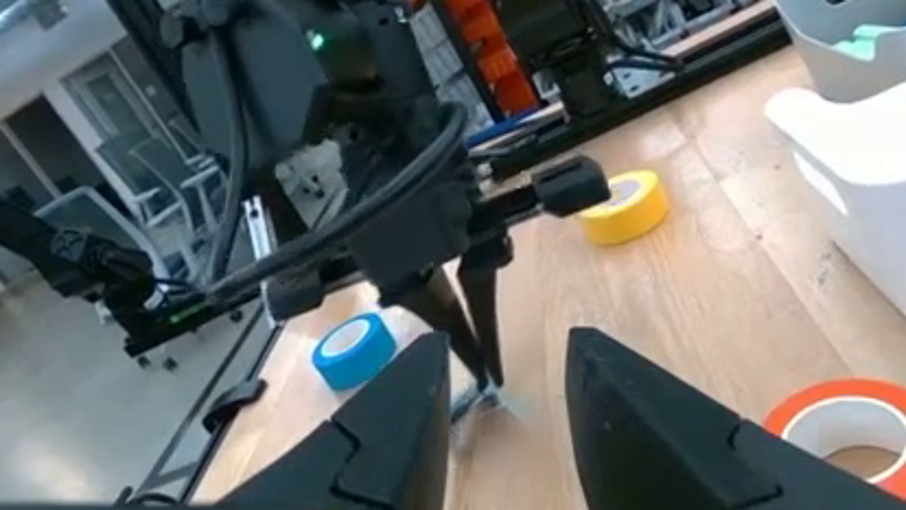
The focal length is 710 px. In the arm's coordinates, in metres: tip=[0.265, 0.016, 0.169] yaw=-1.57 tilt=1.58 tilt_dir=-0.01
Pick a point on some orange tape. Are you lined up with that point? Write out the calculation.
Orange tape: pixel (843, 414)
Where the gripper would land if lowered straight down: below the picture
Gap right in the picture ~ 0.078 m
Gap up in the picture ~ 0.128 m
Picture right, in the arm's axes = (cos(yaw), sin(yaw)) = (cos(-1.57), sin(-1.57)) = (0.001, -1.000)
Picture up, in the arm's axes = (-sin(yaw), cos(yaw)) = (1.000, 0.001)
Move = gap right * picture right + gap up * picture up = 0.078 * (0.001, -1.000) + 0.128 * (1.000, 0.001) = (0.128, -0.078) m
New position = tip + move = (0.265, 0.016) + (0.128, -0.078) = (0.393, -0.062) m
Length of the move = sqrt(0.128**2 + (-0.078)**2) = 0.150 m
Lined up (within 0.02 m)? 0.150 >= 0.02, so no
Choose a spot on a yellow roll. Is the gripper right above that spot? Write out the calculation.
Yellow roll: pixel (620, 219)
Where the gripper would land if lowered straight down: below the picture
Gap right in the picture ~ 0.055 m
Gap up in the picture ~ 0.370 m
Picture right, in the arm's axes = (cos(yaw), sin(yaw)) = (cos(-1.57), sin(-1.57)) = (0.001, -1.000)
Picture up, in the arm's axes = (-sin(yaw), cos(yaw)) = (1.000, 0.001)
Move = gap right * picture right + gap up * picture up = 0.055 * (0.001, -1.000) + 0.370 * (1.000, 0.001) = (0.370, -0.055) m
New position = tip + move = (0.265, 0.016) + (0.370, -0.055) = (0.635, -0.039) m
Length of the move = sqrt(0.370**2 + (-0.055)**2) = 0.374 m
Lined up (within 0.02 m)? 0.374 >= 0.02, so no
